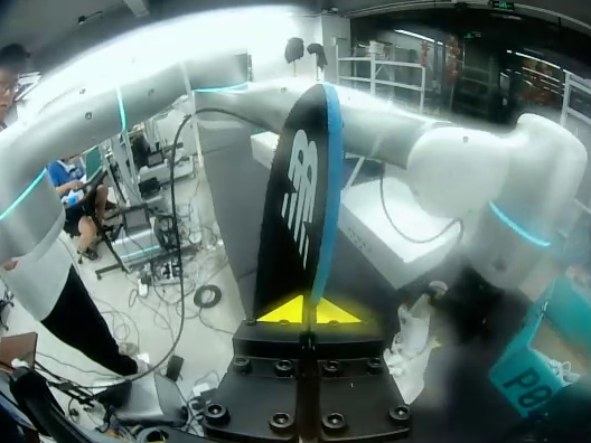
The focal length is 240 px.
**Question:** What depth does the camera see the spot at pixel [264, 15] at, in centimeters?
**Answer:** Around 313.4 cm

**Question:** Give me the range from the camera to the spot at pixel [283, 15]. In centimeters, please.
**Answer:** Around 326.3 cm

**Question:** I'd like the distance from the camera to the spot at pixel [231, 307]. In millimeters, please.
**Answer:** Around 1442 mm

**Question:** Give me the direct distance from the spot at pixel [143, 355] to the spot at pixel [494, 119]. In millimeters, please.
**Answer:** Around 6090 mm

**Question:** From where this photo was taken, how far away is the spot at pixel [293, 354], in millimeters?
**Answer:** Around 73 mm

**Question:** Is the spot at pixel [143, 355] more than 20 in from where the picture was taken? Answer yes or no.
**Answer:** Yes

